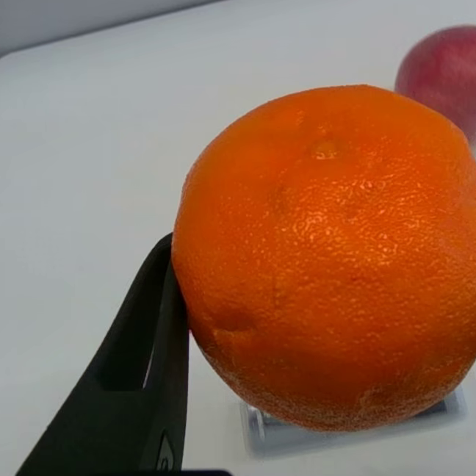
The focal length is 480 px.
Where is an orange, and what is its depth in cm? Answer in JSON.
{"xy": [339, 238], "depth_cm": 7.8}
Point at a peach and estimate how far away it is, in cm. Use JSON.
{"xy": [460, 76], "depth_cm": 25.9}
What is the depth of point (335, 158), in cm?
8.4
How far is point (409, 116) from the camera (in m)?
0.092
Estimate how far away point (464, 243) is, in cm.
8.4
